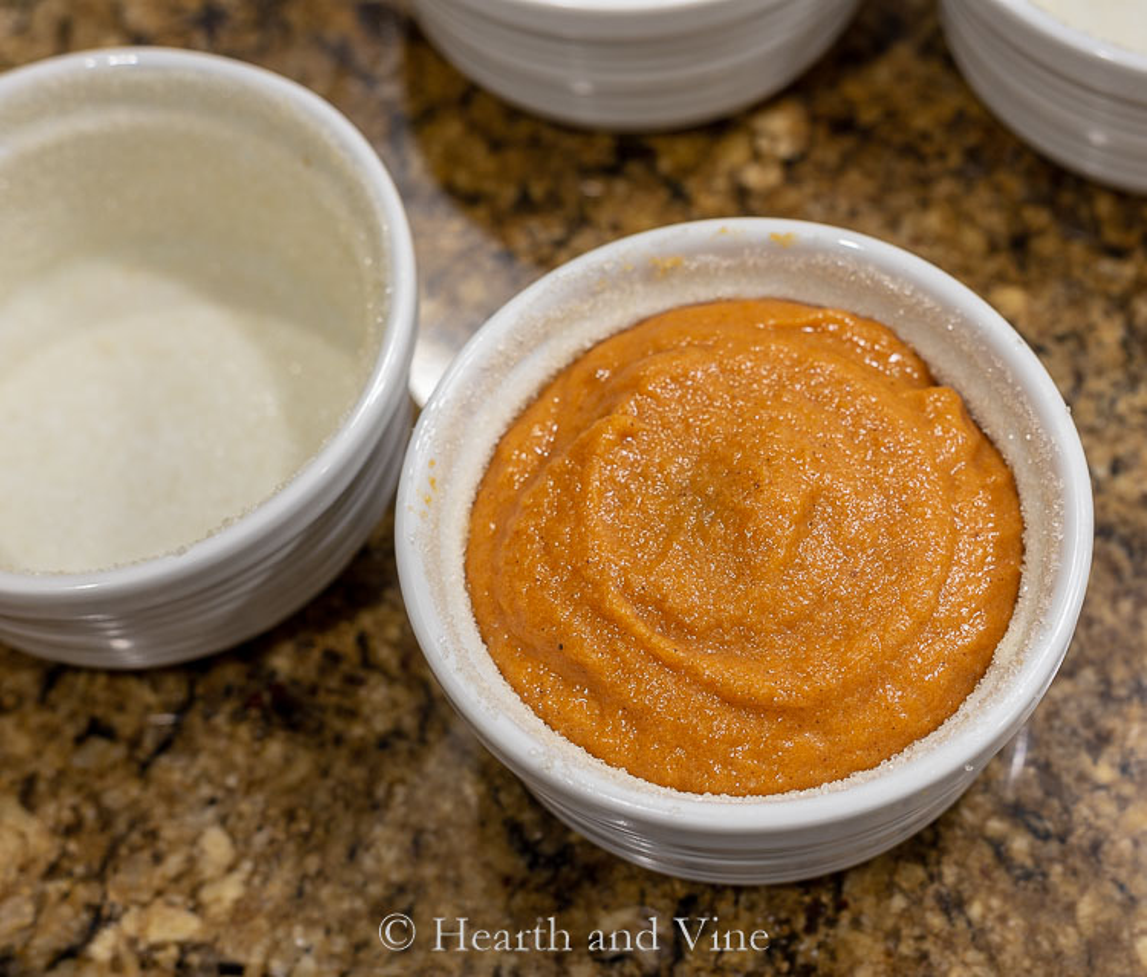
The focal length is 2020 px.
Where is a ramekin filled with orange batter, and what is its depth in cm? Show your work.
Position in the image: (747, 543)
Endpoints: (404, 555), (1089, 531)
Size in pixels = sqrt((1089 - 404)^2 + (555 - 531)^2) = 685 px
Physical size ≈ 9.6 cm
Depth = focal length * physical size / size in pixels = 2020 * 9.6 / 685 = 28.3 cm
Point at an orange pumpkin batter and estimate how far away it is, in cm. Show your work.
Position in the image: (747, 548)
Endpoints: (467, 566), (1017, 529)
Size in pixels = sqrt((1017 - 467)^2 + (566 - 529)^2) = 551 px
Physical size ≈ 7.7 cm
Depth = focal length * physical size / size in pixels = 2020 * 7.7 / 551 = 28.2 cm
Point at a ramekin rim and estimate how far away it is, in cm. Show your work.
Position in the image: (780, 804)
Endpoints: (413, 615), (1086, 542)
Size in pixels = sqrt((1086 - 413)^2 + (615 - 542)^2) = 677 px
Physical size ≈ 8.9 cm
Depth = focal length * physical size / size in pixels = 2020 * 8.9 / 677 = 26.6 cm
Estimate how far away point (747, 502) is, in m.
0.280
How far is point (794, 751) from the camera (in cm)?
27.0
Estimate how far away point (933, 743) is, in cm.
26.6
